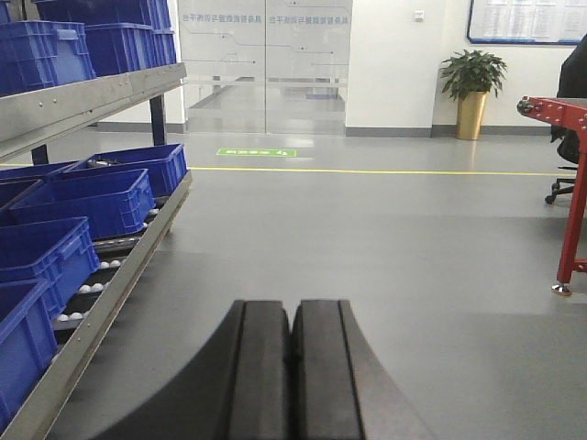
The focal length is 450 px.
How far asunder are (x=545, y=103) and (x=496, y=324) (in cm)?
103.5

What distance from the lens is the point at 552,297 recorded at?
188.1cm

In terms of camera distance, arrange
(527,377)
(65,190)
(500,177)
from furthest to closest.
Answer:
(500,177) → (65,190) → (527,377)

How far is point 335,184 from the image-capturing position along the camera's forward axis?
3315 millimetres

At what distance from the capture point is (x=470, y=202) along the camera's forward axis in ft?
9.789

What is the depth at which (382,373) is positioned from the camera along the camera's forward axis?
0.300 feet

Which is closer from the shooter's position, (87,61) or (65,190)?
(87,61)

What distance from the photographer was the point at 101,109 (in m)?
1.194

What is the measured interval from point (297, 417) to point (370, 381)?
0.61 inches

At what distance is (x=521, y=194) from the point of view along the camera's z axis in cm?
313.8

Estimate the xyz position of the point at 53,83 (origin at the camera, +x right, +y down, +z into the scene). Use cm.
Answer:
(-52.5, -26.3, 102.1)

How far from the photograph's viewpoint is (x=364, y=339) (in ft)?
0.348

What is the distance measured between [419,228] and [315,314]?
8.389 feet

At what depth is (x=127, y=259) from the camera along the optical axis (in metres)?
1.331

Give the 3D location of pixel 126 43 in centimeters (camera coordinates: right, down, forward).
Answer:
(-50.5, -49.6, 142.8)

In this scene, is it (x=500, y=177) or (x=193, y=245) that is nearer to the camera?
(x=193, y=245)

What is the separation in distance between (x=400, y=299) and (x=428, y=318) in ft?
0.489
